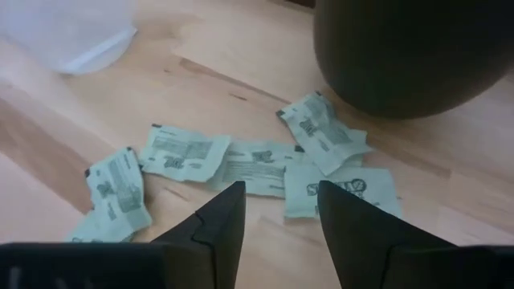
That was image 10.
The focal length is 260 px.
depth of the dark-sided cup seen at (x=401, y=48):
11 cm.
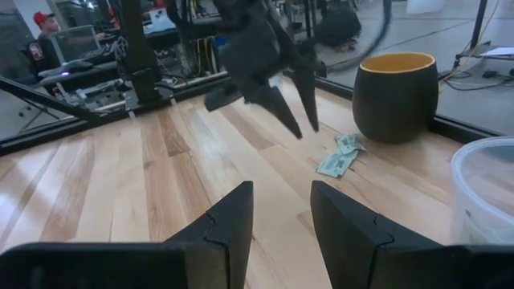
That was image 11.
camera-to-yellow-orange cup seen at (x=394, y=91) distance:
31 cm.
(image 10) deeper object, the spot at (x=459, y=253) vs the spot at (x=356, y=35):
The spot at (x=356, y=35).
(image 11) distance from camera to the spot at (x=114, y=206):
36 cm.
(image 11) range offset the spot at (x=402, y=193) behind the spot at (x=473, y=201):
12 cm.
